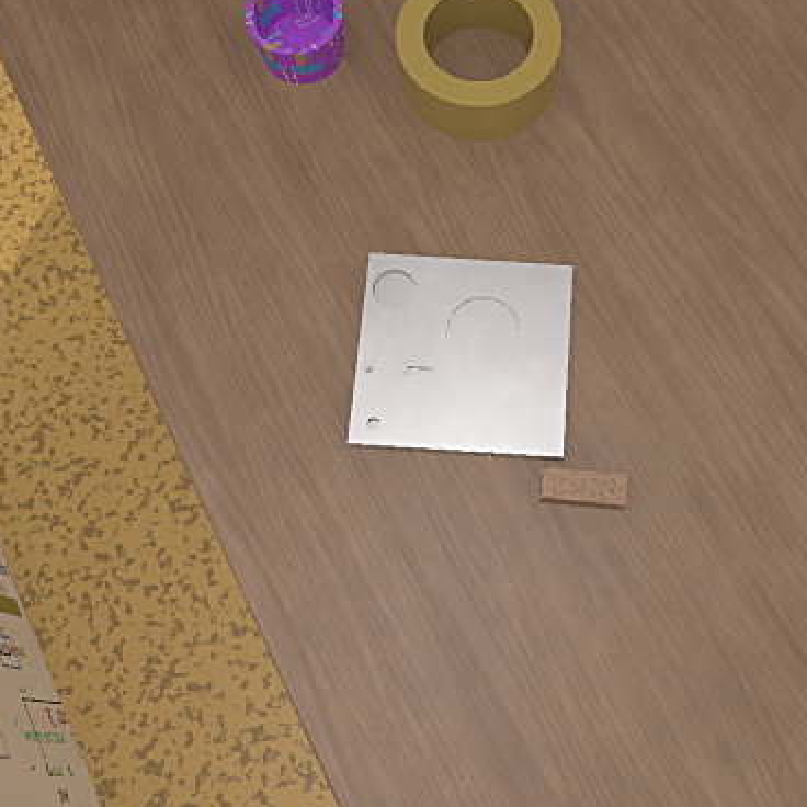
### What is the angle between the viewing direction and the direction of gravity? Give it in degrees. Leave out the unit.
17

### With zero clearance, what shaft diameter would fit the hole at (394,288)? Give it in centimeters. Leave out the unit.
3

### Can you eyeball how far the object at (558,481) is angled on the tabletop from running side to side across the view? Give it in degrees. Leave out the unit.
7

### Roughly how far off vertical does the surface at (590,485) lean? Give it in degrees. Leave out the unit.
90

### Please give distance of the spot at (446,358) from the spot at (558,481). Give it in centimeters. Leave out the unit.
11

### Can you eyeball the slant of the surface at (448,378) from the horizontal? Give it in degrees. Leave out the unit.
0

